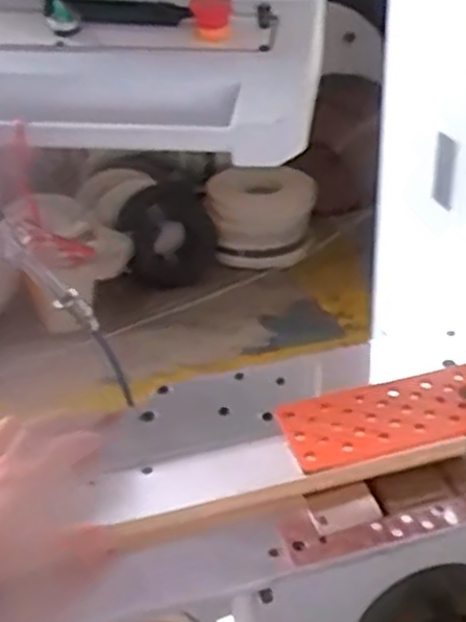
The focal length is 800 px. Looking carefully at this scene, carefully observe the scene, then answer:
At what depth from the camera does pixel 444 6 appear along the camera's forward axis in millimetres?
1032

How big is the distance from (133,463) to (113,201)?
2.173 metres

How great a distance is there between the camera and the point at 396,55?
113.6 cm

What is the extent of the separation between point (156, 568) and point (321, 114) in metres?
2.394

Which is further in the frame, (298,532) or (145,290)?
(145,290)

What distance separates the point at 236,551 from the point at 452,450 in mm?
202

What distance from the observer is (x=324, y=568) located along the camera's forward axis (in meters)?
0.619

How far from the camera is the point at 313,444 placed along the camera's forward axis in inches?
24.31

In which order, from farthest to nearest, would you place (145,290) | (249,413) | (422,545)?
(145,290) → (249,413) → (422,545)

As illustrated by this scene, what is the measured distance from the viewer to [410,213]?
1.232m

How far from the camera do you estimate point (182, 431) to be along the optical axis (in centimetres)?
71.8

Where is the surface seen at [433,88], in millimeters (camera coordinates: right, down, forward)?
(283, -313, 1109)

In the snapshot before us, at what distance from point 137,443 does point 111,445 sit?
0.022 meters

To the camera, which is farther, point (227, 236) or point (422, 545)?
point (227, 236)

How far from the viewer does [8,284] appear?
7.928 ft

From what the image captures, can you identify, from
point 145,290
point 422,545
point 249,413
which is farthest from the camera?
point 145,290

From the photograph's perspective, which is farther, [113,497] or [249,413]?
[249,413]

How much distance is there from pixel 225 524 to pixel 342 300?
74.04 inches

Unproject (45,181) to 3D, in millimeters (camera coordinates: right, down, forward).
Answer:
(-597, -417, 2634)

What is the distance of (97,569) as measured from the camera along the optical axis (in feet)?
2.098

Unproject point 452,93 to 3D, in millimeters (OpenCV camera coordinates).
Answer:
(306, -301, 1090)

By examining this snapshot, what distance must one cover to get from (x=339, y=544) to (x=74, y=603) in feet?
0.695

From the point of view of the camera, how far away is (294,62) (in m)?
0.719
